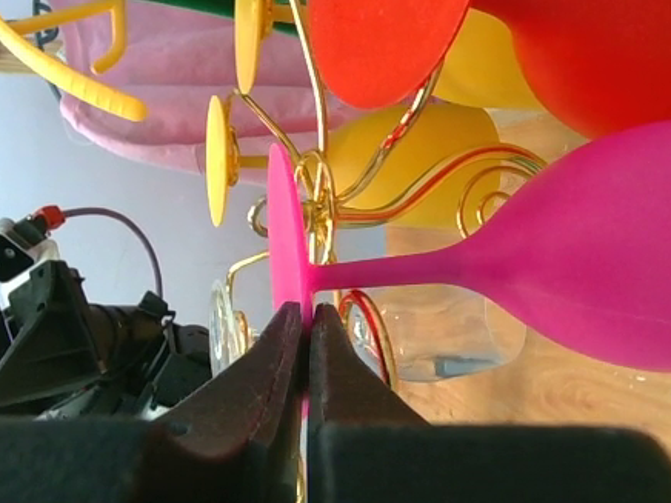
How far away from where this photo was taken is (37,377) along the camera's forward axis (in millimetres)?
415

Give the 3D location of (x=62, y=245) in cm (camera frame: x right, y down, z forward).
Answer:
(-40.2, -0.9, 87.8)

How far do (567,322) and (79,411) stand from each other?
0.509 m

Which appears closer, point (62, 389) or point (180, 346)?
point (62, 389)

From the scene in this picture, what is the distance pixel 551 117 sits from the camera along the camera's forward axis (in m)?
0.585

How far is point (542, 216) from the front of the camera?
0.452ft

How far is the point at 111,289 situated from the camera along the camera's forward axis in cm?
90.5

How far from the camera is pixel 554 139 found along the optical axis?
580 millimetres

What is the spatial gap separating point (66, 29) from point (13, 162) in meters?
0.280

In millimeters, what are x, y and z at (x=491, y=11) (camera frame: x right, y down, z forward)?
(46, -71, 176)

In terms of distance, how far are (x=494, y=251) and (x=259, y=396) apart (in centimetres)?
7.5

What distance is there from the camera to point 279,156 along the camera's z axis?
0.522ft

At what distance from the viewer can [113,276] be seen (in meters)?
0.905

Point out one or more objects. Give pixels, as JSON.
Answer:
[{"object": "opaque magenta wine glass", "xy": [648, 274]}]

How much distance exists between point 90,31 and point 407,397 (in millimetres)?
650

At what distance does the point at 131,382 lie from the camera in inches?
21.96

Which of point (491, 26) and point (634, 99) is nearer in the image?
point (634, 99)
